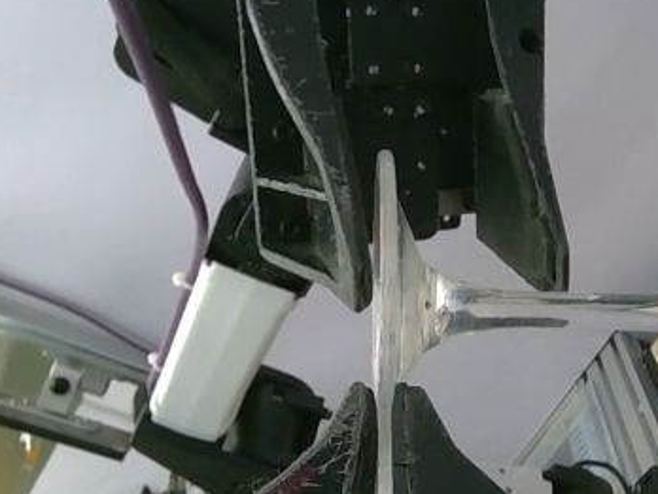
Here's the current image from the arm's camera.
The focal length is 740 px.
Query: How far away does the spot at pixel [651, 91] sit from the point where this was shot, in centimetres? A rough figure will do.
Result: Roughly 71 cm
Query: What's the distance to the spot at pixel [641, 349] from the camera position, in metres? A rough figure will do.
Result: Roughly 0.80 m
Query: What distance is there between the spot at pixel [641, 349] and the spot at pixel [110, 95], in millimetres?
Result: Roughly 627 mm
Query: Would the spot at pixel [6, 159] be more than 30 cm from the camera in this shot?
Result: Yes
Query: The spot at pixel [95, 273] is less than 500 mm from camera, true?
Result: No
